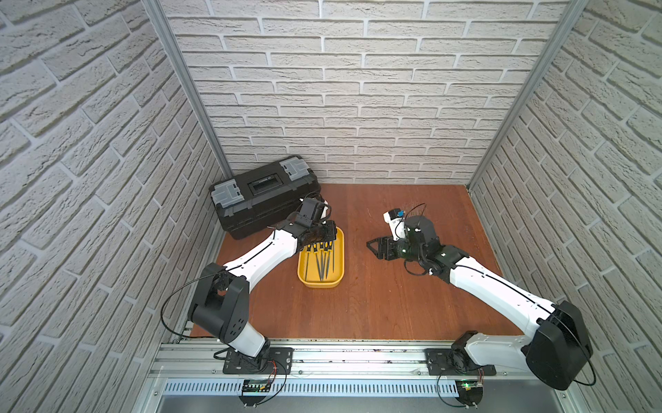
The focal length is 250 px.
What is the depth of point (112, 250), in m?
0.606
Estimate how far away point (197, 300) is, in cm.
46.1
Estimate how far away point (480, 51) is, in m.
0.809
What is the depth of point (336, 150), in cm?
112.1
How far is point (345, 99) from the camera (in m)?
0.938
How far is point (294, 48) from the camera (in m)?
0.805
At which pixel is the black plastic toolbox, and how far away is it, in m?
(244, 202), 0.933 m
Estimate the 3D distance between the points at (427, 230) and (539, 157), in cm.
56.9
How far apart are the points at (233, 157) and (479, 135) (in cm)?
108.4
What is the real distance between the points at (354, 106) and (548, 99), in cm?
64.5
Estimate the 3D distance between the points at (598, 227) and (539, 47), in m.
0.591
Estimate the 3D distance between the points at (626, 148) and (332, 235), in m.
0.756
